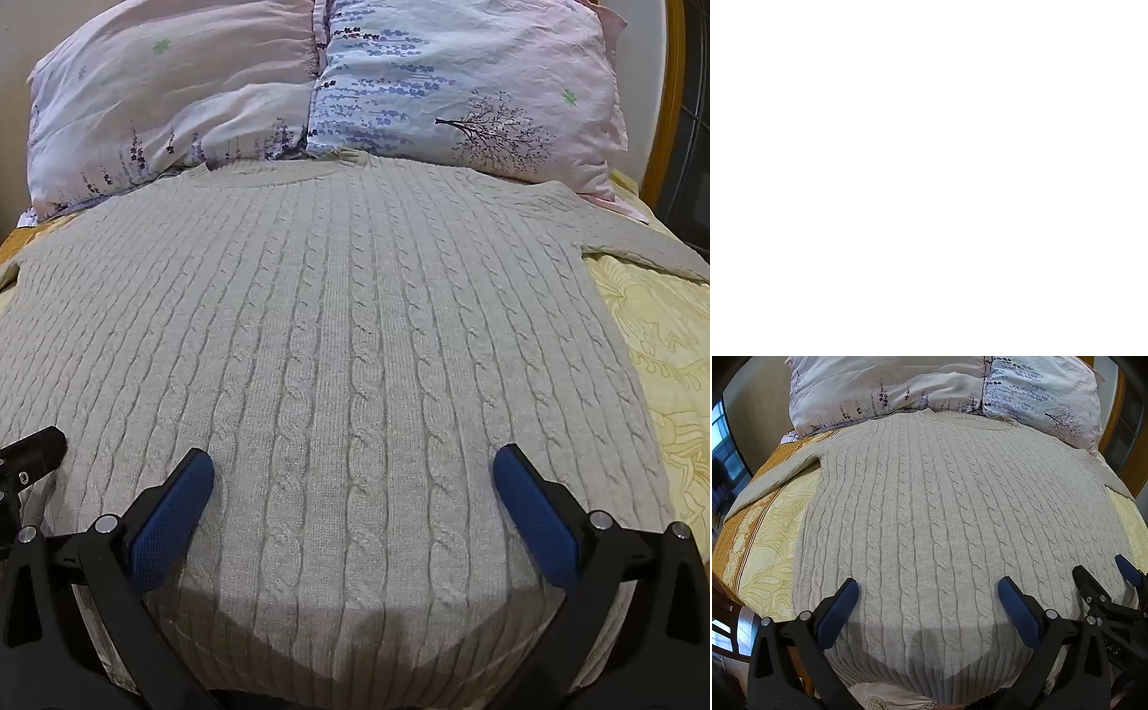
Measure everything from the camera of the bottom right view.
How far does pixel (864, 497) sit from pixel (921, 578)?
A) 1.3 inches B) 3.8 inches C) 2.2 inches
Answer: B
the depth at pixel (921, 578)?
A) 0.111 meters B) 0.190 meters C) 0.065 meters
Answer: A
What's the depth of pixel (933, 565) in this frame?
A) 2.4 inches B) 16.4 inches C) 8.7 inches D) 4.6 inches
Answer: D
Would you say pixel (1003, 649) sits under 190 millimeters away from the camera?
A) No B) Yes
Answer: B
